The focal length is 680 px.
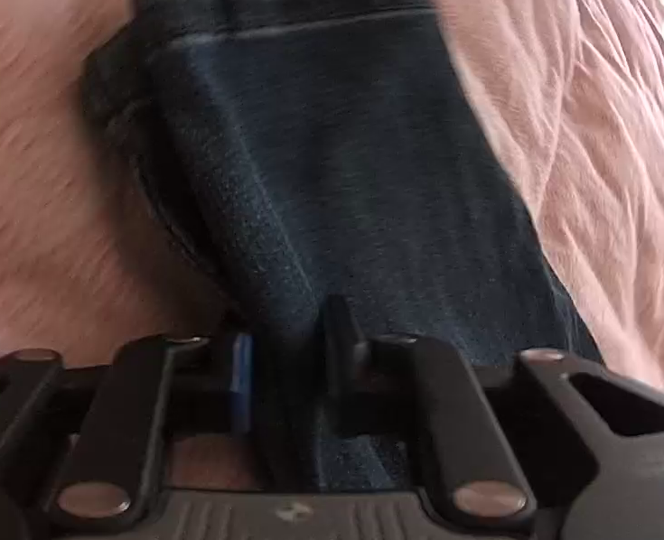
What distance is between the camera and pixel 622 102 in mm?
471

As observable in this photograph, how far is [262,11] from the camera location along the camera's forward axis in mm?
157

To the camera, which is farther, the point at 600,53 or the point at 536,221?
the point at 600,53

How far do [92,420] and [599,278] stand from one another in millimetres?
346

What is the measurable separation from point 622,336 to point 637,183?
0.419 feet

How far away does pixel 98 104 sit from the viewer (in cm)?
13.6

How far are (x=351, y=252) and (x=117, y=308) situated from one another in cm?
5.9

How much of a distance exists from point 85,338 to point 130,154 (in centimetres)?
4.0

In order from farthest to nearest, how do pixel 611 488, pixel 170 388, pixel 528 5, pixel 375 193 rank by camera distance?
pixel 528 5 → pixel 375 193 → pixel 170 388 → pixel 611 488

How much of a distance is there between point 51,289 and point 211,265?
0.03 meters

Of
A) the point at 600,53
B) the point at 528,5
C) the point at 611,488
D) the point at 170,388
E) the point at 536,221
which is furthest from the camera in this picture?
the point at 600,53

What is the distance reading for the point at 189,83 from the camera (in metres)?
0.13

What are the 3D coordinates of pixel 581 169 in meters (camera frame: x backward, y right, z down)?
(-0.392, 0.153, -0.057)

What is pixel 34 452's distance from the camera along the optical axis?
0.08 metres

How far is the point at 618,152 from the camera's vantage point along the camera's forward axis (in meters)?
0.43

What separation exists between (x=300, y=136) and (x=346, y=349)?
0.07m

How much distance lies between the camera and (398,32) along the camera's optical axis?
0.18 metres

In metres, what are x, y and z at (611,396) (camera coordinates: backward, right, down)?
(-0.088, 0.039, 0.019)

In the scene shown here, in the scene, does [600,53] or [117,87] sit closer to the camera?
[117,87]

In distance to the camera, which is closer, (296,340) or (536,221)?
(296,340)

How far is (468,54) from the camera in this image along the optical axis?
32.1 centimetres

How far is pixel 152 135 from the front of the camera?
13.6cm

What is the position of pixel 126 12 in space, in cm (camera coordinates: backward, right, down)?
(-14.9, -5.0, -6.1)
